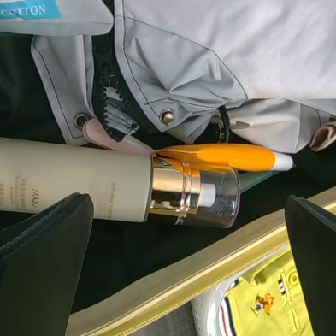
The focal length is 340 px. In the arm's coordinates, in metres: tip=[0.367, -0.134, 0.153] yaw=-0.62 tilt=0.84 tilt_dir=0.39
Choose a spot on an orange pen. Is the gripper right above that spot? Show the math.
Orange pen: at (238, 157)
Going straight down, the gripper lands at: (140, 173)
Error right in the image ≈ 0.073 m
Error up in the image ≈ 0.002 m
Image right, in the arm's axes = (cos(yaw), sin(yaw)) = (cos(-0.62), sin(-0.62)) = (0.814, -0.581)
Image up, in the arm's axes = (-sin(yaw), cos(yaw)) = (0.581, 0.814)
Move = error right × image right + error up × image up = 0.073 × (0.814, -0.581) + 0.002 × (0.581, 0.814) = (0.061, -0.041) m
New position = tip + move = (0.367, -0.134) + (0.061, -0.041) = (0.428, -0.175) m
Length of the move = √(0.061² + (-0.041)²) = 0.073 m
Lined up (within 0.02 m)? 0.073 ≥ 0.02, so no
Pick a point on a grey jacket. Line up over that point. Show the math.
Grey jacket: at (280, 28)
Going straight down, the gripper lands at: (140, 173)
Error right in the image ≈ 0.089 m
Error up in the image ≈ 0.087 m
Image right, in the arm's axes = (cos(yaw), sin(yaw)) = (cos(-0.62), sin(-0.62)) = (0.814, -0.581)
Image up, in the arm's axes = (-sin(yaw), cos(yaw)) = (0.581, 0.814)
Move = error right × image right + error up × image up = 0.089 × (0.814, -0.581) + 0.087 × (0.581, 0.814) = (0.123, 0.019) m
New position = tip + move = (0.367, -0.134) + (0.123, 0.019) = (0.490, -0.115) m
Length of the move = √(0.123² + 0.019²) = 0.124 m
Lined up already (within 0.02 m)? 0.124 ≥ 0.02, so no
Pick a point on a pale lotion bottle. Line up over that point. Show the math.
Pale lotion bottle: at (50, 186)
Going straight down, the gripper lands at: (140, 173)
Error right in the image ≈ -0.047 m
Error up in the image ≈ -0.004 m
Image right, in the arm's axes = (cos(yaw), sin(yaw)) = (cos(-0.62), sin(-0.62)) = (0.814, -0.581)
Image up, in the arm's axes = (-sin(yaw), cos(yaw)) = (0.581, 0.814)
Move = error right × image right + error up × image up = -0.047 × (0.814, -0.581) + (-0.004) × (0.581, 0.814) = (-0.041, 0.024) m
New position = tip + move = (0.367, -0.134) + (-0.041, 0.024) = (0.326, -0.110) m
Length of the move = √((-0.041)² + 0.024²) = 0.048 m
Lined up already (within 0.02 m)? 0.048 ≥ 0.02, so no
